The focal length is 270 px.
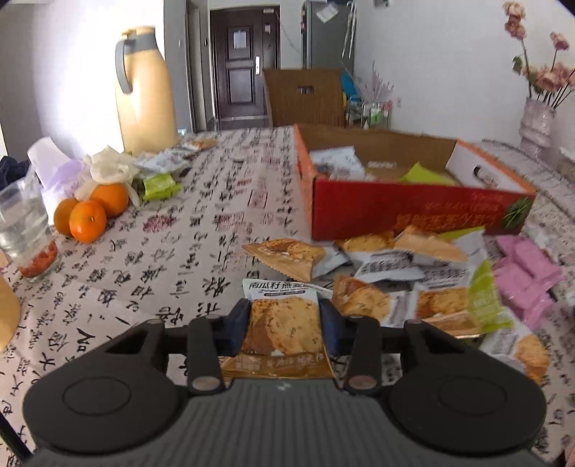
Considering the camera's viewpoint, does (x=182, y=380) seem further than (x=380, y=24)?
No

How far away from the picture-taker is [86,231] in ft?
0.848

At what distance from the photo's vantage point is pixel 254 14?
10.992ft

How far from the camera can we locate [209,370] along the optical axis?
0.064 m

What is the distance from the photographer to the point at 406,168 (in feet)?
1.497

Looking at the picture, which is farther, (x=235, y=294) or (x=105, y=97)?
(x=105, y=97)

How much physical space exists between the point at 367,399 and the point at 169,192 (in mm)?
370

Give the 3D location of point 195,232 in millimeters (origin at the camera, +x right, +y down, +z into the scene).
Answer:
(-101, -8, 292)

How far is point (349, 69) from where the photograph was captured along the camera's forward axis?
260.5cm

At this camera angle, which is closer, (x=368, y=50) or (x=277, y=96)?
(x=277, y=96)

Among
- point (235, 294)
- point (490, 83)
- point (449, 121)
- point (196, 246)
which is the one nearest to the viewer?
point (235, 294)

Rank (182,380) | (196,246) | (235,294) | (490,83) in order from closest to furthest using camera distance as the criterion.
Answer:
(182,380), (235,294), (196,246), (490,83)

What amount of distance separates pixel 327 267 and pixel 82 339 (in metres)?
0.226

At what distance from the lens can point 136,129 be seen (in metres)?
0.493

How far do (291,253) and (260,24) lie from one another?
492.8cm

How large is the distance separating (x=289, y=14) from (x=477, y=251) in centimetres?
496.7

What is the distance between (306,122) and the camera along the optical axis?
116.9cm

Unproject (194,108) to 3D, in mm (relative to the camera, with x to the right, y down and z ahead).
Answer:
(-1274, -1844, 3309)

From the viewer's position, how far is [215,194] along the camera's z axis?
0.366 metres

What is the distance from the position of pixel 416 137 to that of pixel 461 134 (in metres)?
1.059

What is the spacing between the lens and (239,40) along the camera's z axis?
363.4 cm

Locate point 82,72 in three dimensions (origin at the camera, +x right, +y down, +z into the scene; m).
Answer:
(-2.184, -1.799, 1.837)

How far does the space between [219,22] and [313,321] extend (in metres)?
5.088
